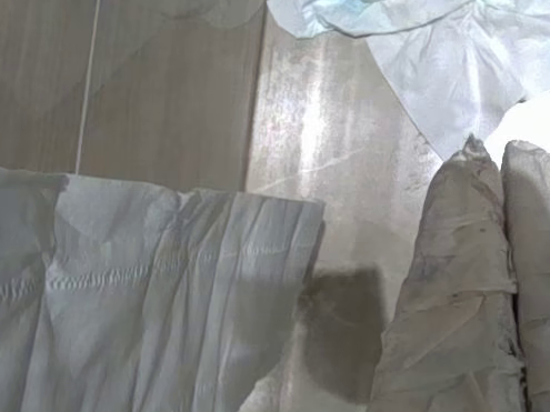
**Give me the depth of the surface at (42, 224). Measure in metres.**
That's 0.166 metres.

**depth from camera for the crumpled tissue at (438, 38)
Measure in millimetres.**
Close to 616 millimetres.

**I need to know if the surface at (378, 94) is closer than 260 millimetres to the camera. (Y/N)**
N.

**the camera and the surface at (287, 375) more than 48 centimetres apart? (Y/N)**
Y.

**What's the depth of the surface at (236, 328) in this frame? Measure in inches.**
Maybe 12.5 inches.

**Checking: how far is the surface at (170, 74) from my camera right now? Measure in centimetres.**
48.5 centimetres, roughly.

